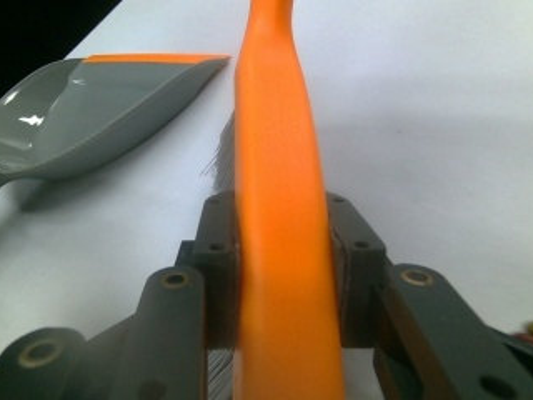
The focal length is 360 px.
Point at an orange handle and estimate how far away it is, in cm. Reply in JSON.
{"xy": [288, 354], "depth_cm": 7.0}
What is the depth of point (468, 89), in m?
0.155
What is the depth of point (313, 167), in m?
0.089
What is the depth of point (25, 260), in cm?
21.2
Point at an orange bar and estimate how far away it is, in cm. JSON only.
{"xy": [175, 59], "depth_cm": 27.0}
